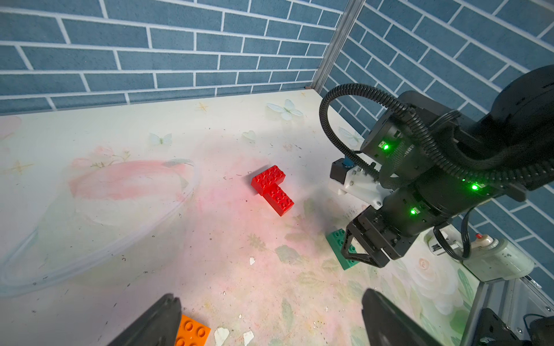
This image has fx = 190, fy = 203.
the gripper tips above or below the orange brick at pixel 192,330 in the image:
above
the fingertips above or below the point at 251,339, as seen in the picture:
above
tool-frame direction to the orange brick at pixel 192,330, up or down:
down
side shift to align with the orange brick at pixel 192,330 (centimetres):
left by 9
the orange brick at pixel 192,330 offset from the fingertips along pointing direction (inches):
3
